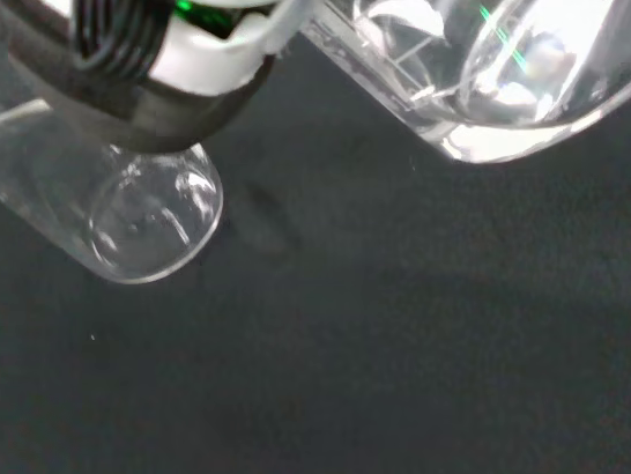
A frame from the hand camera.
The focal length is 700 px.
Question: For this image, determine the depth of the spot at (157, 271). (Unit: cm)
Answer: about 27.5cm

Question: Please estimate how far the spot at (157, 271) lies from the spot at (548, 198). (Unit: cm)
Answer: about 14.7cm

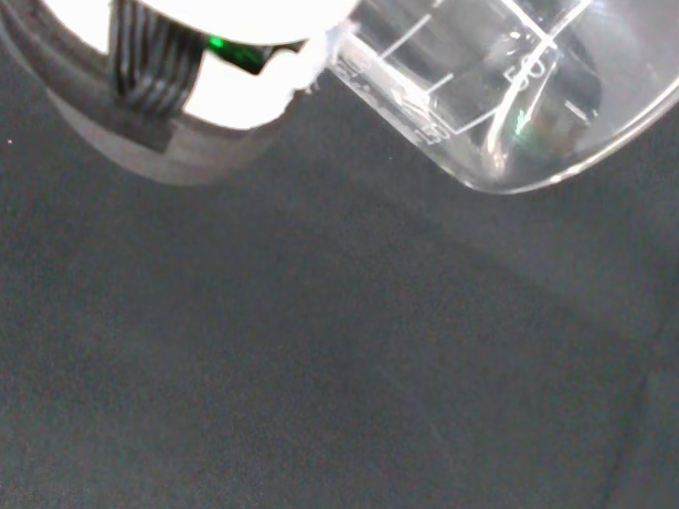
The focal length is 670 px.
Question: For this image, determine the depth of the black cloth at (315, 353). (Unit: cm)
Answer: about 24.7cm

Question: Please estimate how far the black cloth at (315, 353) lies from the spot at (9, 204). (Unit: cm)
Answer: about 11.5cm

